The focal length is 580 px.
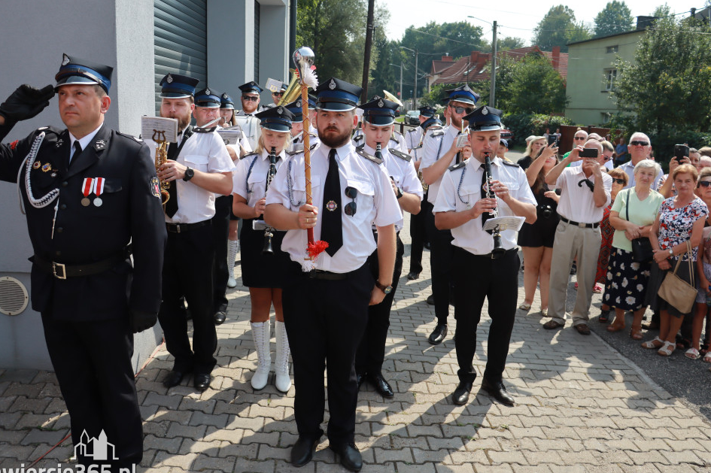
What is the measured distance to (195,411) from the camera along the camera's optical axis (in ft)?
14.6

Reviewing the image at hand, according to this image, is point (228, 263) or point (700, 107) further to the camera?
point (700, 107)

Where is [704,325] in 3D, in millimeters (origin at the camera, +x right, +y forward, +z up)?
(4572, 7627, -1163)

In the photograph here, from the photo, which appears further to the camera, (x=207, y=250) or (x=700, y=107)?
(x=700, y=107)

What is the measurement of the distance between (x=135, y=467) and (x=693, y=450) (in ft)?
13.1

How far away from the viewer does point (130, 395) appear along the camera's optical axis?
11.6 feet

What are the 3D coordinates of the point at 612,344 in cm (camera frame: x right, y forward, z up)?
(295, 667, -124)

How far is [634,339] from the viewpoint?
682cm

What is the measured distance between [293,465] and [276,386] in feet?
3.82

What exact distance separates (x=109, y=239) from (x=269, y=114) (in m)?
2.00

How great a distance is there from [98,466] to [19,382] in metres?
1.58

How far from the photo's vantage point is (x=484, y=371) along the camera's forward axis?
539 centimetres

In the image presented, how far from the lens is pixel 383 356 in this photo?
5.01 m

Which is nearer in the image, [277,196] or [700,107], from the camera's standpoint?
[277,196]

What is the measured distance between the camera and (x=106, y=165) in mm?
3331

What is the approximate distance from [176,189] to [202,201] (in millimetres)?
229

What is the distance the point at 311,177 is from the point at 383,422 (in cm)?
203

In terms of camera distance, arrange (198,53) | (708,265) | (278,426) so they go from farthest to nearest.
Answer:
(198,53), (708,265), (278,426)

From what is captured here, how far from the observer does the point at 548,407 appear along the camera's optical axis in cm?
489

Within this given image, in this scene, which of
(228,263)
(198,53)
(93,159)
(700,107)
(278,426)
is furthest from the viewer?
(700,107)

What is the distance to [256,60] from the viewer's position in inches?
577

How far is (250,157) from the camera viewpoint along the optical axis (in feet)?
16.3

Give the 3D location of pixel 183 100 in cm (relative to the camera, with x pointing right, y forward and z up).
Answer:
(-141, 481, 112)
